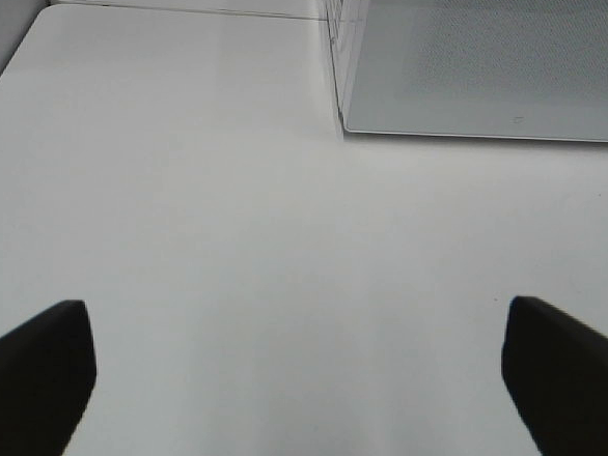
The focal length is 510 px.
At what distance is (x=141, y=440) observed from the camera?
32.3 cm

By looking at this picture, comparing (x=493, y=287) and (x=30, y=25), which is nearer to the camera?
(x=493, y=287)

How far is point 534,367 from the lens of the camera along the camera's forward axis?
110 mm

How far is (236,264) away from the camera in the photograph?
1.361ft

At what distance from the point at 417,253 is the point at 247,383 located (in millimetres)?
179

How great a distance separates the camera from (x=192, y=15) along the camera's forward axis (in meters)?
0.66

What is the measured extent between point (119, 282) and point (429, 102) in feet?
1.05

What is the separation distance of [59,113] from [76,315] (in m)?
0.48

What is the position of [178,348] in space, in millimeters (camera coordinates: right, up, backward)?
(-88, -84, -365)

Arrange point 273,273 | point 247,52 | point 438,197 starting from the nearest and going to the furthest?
point 273,273 → point 438,197 → point 247,52

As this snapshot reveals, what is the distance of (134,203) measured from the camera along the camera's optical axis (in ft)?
1.48

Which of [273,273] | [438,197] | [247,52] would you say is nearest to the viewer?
[273,273]

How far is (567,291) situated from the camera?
42.2 centimetres

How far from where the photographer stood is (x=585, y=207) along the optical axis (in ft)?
1.58

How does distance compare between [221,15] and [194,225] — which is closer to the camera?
[194,225]

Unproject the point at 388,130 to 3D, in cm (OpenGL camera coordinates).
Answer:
(8.5, 9.9, -51.2)

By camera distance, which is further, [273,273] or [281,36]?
[281,36]

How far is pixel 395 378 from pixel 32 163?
0.37 metres

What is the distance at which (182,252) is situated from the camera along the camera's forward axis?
1.375ft

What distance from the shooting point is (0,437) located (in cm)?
8.7

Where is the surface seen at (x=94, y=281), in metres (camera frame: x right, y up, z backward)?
(-0.160, -0.041, -0.395)

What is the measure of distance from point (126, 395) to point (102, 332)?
0.170 ft

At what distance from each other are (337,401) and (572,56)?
36.0 centimetres
